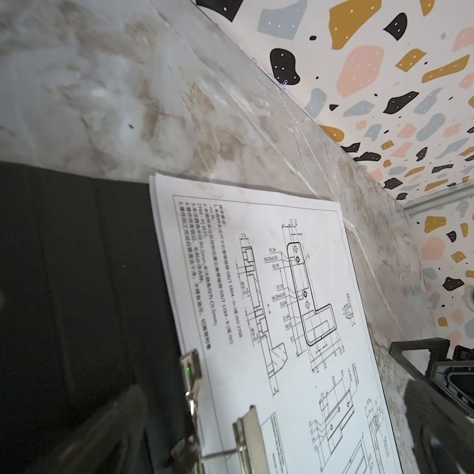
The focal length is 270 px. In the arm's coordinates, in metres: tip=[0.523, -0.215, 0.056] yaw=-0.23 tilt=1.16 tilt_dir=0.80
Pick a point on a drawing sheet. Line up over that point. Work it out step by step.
Drawing sheet: pixel (267, 307)
Where the gripper would land: (203, 399)
Offset right in the picture ~ 0.043 m
Offset up in the picture ~ 0.046 m
Picture right, in the arm's axes = (cos(yaw), sin(yaw)) = (cos(-0.23), sin(-0.23)) = (0.974, -0.228)
Picture up, in the arm's axes = (-sin(yaw), cos(yaw)) = (0.228, 0.974)
Move = offset right * picture right + offset up * picture up = 0.043 * (0.974, -0.228) + 0.046 * (0.228, 0.974) = (0.052, 0.035) m
Goal = tip + move = (0.523, -0.215) + (0.052, 0.035) = (0.575, -0.180) m
Length of the move = sqrt(0.052**2 + 0.035**2) = 0.063 m
Lined up before the move (within 0.02 m)? 0.063 >= 0.02, so no
